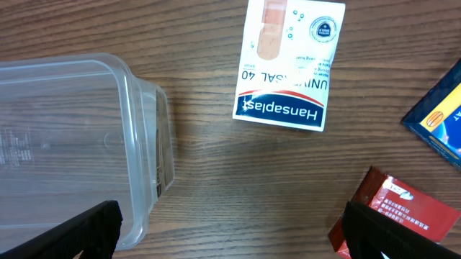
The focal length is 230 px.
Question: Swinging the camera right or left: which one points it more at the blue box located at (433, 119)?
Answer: right

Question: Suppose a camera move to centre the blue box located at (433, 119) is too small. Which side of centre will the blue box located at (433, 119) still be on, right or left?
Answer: right

